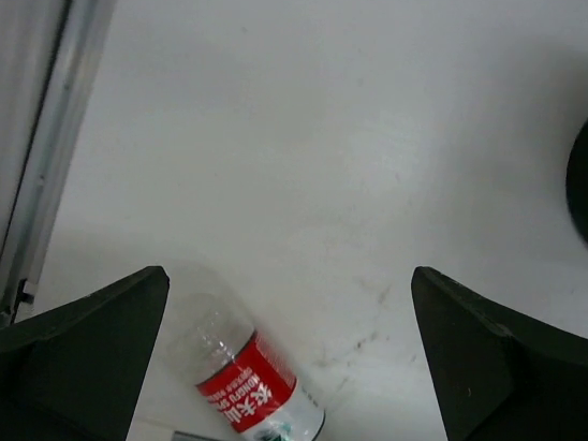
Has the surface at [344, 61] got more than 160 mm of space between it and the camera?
yes
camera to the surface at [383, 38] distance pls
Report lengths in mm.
The depth is 360 mm.
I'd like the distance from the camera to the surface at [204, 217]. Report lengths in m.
I'd say 0.356 m.
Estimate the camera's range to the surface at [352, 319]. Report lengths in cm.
Maybe 36.9 cm.
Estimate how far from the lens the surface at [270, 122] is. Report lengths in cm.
I'd estimate 35.7 cm.
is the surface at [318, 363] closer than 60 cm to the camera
yes
